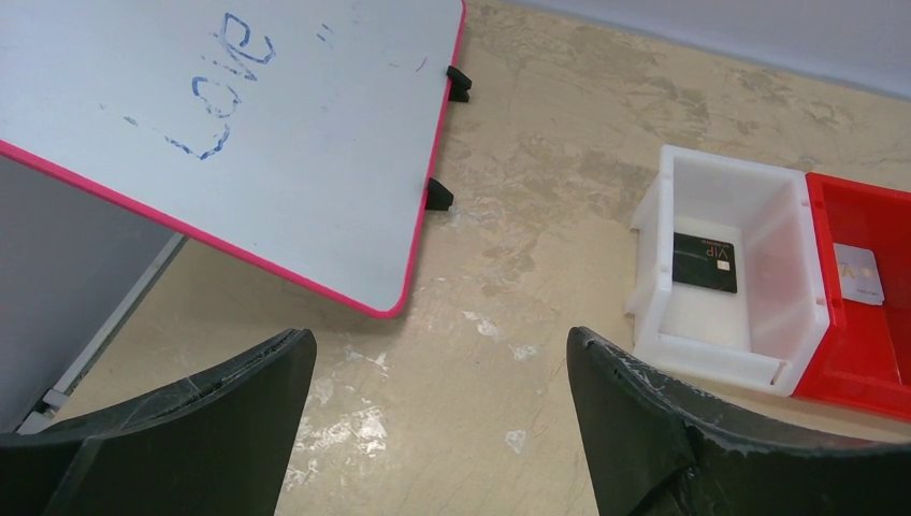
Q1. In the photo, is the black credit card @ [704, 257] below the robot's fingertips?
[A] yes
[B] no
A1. B

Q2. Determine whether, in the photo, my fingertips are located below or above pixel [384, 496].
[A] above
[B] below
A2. A

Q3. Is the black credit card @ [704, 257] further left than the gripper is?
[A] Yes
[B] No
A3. B

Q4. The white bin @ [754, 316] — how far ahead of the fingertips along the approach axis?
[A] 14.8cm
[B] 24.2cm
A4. A

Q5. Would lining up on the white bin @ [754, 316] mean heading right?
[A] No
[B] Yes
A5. B

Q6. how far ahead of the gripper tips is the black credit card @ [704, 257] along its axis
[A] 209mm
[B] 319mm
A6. A

